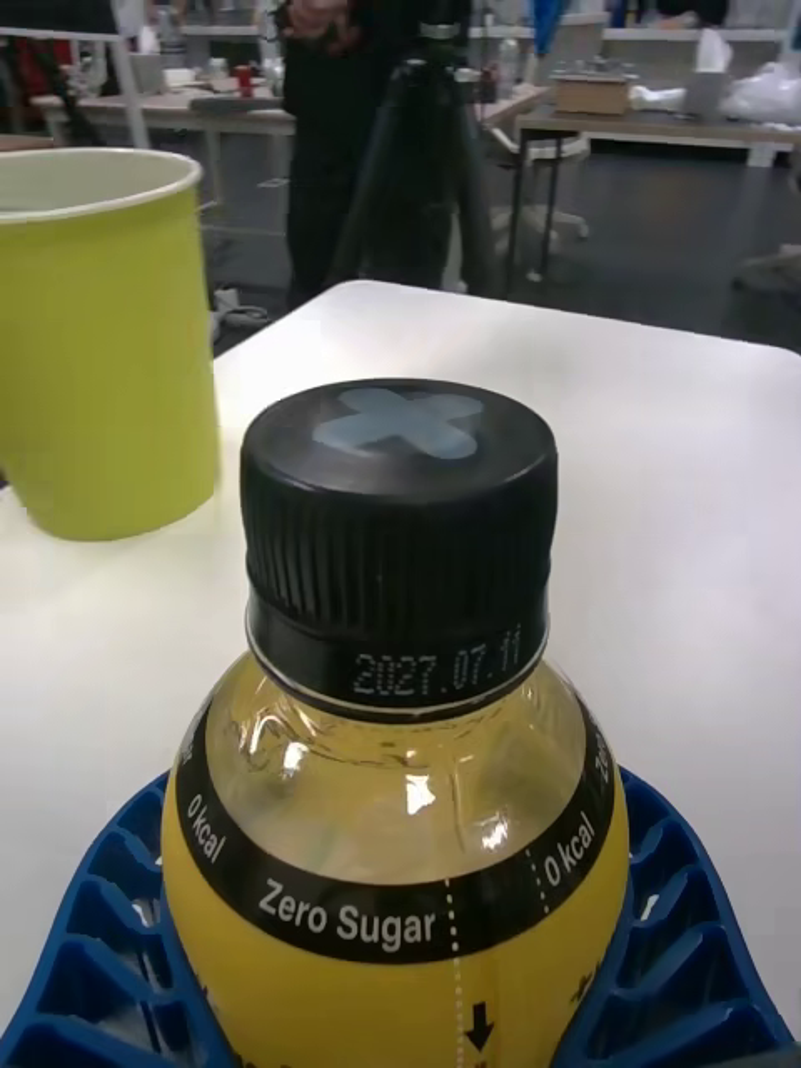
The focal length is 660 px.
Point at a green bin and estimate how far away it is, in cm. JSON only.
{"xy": [100, 336], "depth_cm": 38.9}
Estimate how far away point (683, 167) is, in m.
5.123
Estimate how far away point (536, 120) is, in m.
2.228
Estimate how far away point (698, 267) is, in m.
3.314
